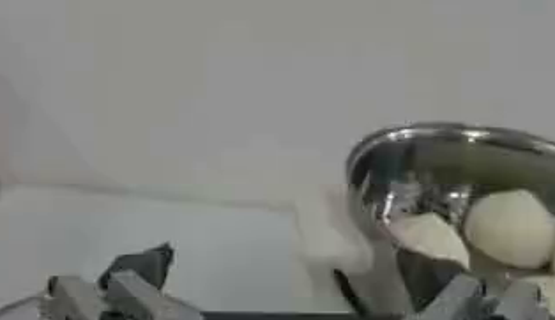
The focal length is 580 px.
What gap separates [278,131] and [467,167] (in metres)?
0.27

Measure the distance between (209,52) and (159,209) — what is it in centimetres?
22.0

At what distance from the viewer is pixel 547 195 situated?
1.829 ft

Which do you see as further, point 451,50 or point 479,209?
point 451,50

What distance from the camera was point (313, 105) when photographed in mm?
742

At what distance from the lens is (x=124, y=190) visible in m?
0.80

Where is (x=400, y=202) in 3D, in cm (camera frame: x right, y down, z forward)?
(11.2, 3.8, 54.3)

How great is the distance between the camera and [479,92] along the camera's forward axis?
73.4 centimetres

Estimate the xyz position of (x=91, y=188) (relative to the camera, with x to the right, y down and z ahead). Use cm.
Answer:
(-25.6, 3.8, 79.9)

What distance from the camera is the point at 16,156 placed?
0.78 m

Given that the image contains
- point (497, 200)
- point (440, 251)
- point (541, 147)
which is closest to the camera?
point (440, 251)

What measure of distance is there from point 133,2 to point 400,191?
1.258 ft

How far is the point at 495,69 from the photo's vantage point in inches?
28.35

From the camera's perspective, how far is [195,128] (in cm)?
75.8

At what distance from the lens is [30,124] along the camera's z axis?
75.8cm

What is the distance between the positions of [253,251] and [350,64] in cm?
25.8

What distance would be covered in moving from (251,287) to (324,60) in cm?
28.2

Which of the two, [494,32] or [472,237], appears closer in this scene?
[472,237]

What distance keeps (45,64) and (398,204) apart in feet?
1.54

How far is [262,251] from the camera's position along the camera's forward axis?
719mm

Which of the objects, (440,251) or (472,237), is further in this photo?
(472,237)

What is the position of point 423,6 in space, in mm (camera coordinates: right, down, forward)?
(172, -182, 683)

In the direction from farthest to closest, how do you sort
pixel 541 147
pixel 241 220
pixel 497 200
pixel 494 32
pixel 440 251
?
pixel 241 220 → pixel 494 32 → pixel 541 147 → pixel 497 200 → pixel 440 251
